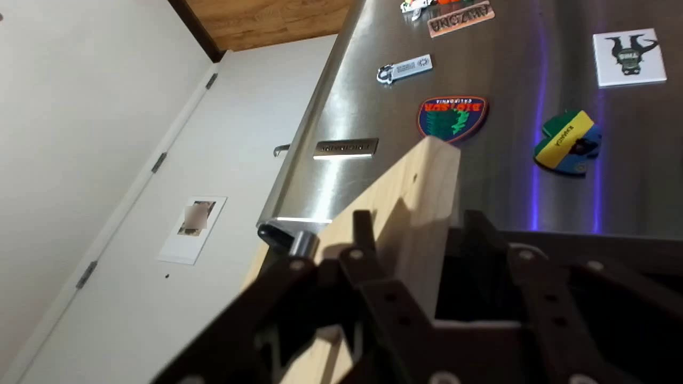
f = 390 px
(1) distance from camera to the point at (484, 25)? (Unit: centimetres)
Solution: 52 centimetres.
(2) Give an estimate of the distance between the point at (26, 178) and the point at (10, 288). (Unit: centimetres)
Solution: 46 centimetres.
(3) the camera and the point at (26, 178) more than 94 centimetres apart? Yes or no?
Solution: Yes.
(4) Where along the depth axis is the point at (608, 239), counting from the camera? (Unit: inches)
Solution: 12 inches.
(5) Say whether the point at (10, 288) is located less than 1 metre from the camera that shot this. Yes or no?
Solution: No.
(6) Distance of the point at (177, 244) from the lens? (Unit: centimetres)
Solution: 171 centimetres.
